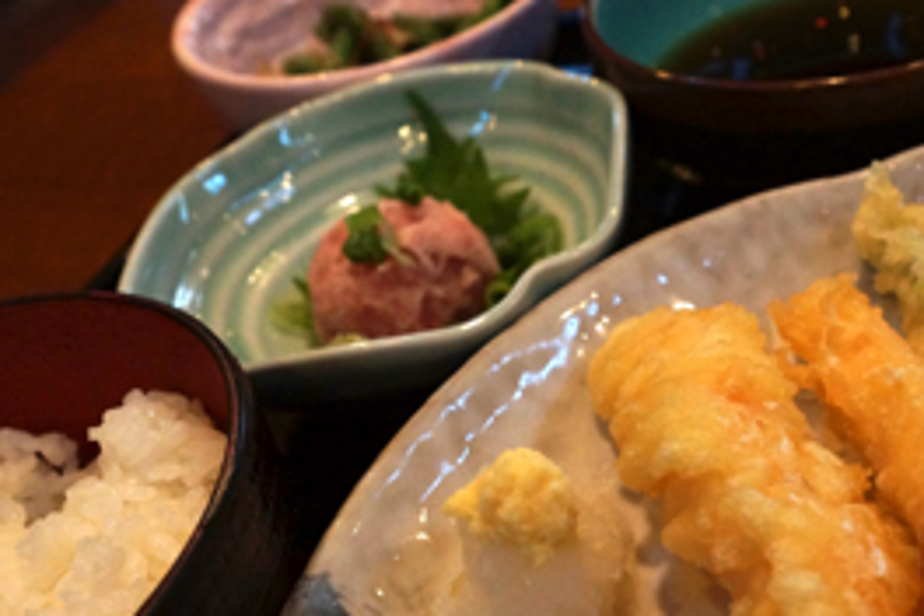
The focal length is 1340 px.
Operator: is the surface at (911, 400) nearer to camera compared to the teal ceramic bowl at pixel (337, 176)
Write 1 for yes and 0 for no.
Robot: 1
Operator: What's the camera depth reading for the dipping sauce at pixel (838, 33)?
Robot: 33.4 centimetres.
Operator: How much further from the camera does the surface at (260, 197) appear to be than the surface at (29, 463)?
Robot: 9.1 centimetres.
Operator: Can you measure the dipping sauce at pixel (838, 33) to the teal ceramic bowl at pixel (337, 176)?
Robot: 13.1 centimetres.
